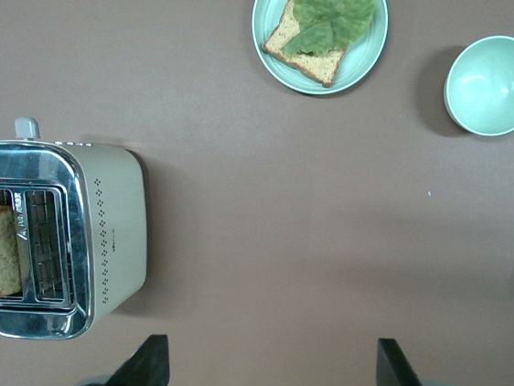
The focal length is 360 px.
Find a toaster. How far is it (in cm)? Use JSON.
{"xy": [71, 196], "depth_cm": 41.4}
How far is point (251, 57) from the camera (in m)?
0.547
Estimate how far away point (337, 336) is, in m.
0.630
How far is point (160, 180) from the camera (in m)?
0.586
